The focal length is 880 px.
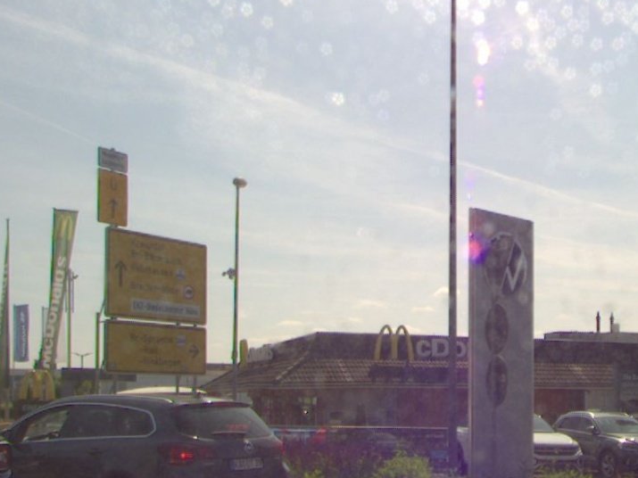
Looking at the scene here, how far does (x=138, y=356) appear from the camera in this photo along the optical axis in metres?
16.1

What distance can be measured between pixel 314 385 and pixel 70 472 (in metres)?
19.3

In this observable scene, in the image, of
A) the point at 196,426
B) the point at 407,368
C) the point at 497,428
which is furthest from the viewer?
the point at 407,368

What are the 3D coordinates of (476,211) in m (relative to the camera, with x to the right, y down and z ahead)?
(2.20, -0.37, 12.19)

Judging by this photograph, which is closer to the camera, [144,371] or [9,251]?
[144,371]

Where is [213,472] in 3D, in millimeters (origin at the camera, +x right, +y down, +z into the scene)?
(-996, 2116, 8321)

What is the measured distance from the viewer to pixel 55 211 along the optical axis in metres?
37.8

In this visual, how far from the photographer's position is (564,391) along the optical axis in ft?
109

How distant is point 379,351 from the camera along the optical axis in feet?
99.3

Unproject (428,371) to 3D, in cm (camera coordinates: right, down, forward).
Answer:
(381, 441, 3024)

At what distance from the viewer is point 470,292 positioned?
11.9 metres

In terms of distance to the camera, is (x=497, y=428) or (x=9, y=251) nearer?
(x=497, y=428)

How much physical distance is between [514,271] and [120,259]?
7169 millimetres

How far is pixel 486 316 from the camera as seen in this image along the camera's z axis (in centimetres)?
1207

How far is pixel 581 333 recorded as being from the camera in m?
40.9

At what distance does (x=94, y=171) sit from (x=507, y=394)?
8.88m

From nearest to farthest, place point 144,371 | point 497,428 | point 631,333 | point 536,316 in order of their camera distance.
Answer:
point 497,428 → point 536,316 → point 144,371 → point 631,333

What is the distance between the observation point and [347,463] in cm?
1294

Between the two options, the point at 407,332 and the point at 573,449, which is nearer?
the point at 573,449

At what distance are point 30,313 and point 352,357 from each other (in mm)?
35921

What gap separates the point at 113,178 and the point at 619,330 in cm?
2884

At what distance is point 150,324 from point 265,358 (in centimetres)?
1850

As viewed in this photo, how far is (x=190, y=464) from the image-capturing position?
8.43 metres
